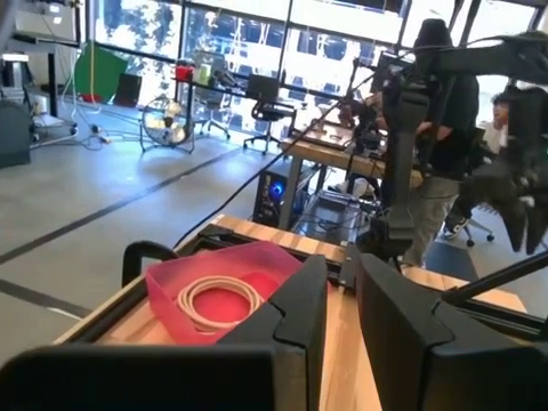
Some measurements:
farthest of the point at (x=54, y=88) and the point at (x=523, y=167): The point at (x=54, y=88)
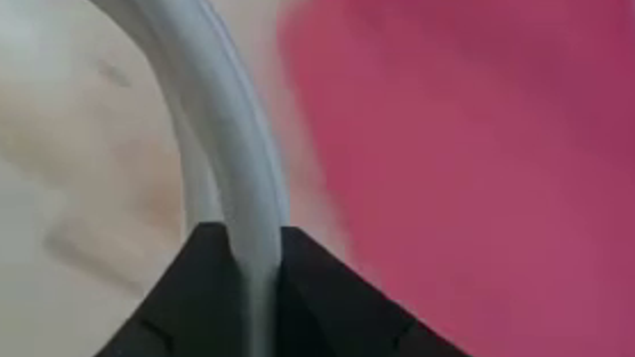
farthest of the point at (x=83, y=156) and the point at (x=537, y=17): The point at (x=537, y=17)
